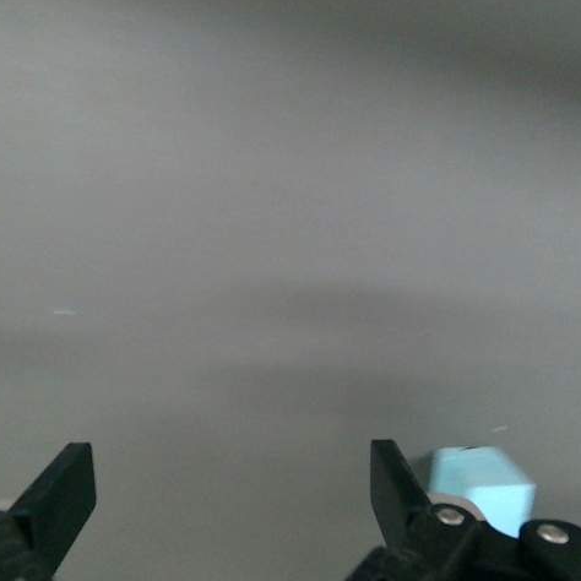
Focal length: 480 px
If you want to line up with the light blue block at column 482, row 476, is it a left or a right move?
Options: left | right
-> right
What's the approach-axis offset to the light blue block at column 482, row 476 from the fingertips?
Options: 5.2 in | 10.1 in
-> 10.1 in
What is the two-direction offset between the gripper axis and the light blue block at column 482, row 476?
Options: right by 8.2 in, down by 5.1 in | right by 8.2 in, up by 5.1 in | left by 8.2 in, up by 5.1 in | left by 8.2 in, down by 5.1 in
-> right by 8.2 in, down by 5.1 in
